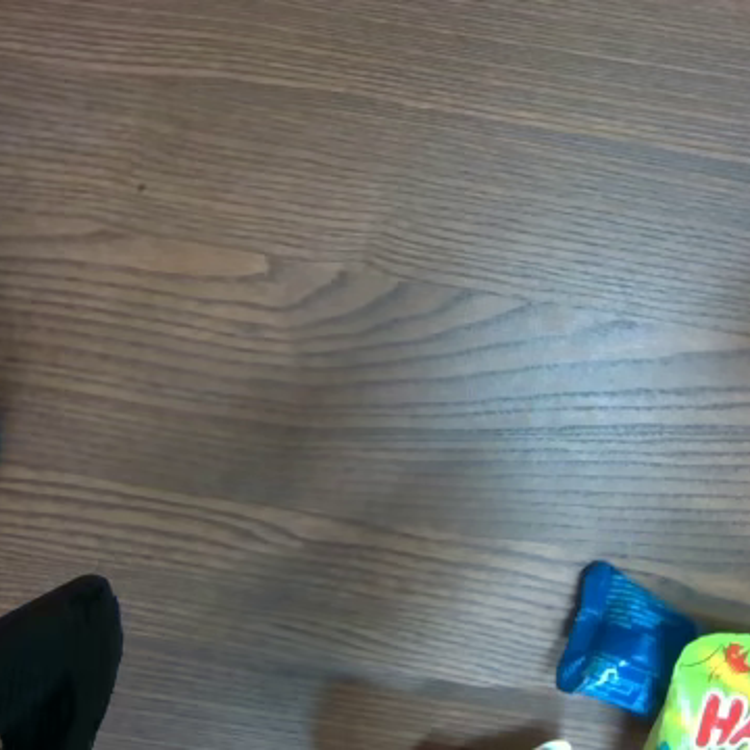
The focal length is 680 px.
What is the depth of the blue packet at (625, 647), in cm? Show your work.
Physical size ≈ 5.2 cm
Edges: (609, 700), (643, 591)
Apparent size = sqrt((643 - 609)^2 + (700 - 591)^2) = 114 px
Depth = focal length * physical size / apparent size = 680 * 5.2 / 114 = 31.0 cm
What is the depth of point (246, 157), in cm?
34.2
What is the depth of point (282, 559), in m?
0.33
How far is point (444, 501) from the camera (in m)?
0.34
